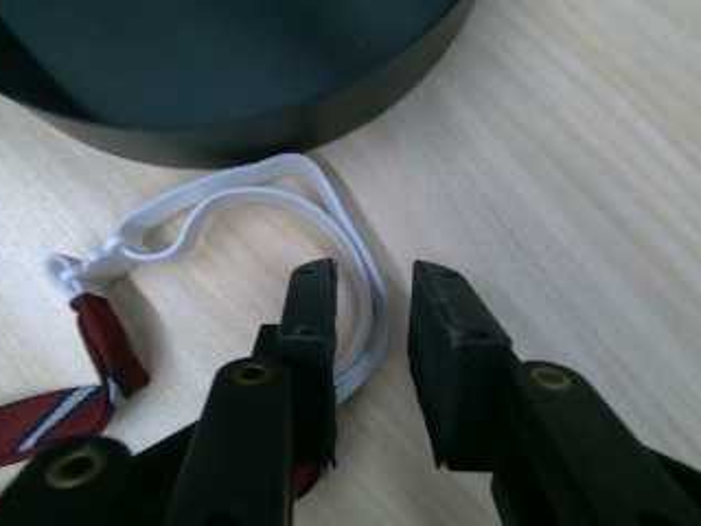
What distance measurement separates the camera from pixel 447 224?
12.3cm

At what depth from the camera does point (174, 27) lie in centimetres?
12.1

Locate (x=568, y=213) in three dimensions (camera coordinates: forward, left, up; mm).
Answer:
(125, -56, 13)

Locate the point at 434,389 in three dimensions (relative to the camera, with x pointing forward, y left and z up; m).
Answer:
(0.080, -0.014, -0.021)

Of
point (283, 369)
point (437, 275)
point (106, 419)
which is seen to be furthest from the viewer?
point (106, 419)

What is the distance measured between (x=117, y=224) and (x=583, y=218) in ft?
0.391

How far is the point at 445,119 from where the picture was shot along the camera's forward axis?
12.5 centimetres

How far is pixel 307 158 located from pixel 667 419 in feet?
0.360

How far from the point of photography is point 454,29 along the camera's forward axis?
115mm

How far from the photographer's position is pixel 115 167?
119 mm

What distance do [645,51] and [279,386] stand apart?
130 mm

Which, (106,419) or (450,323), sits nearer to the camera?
(450,323)

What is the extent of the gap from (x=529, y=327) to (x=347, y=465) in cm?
5.7

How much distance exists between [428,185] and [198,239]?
2.37 inches

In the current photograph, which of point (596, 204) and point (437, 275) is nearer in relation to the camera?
point (437, 275)

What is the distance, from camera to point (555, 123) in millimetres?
126

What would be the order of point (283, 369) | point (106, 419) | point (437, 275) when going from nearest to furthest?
point (283, 369)
point (437, 275)
point (106, 419)

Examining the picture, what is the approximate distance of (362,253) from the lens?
11.8 cm

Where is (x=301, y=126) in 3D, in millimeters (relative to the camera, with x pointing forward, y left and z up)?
(103, 11, 30)

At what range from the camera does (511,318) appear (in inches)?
4.79

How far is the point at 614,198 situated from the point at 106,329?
0.129m

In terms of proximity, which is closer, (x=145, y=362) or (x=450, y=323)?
(x=450, y=323)

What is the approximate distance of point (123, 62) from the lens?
120 millimetres
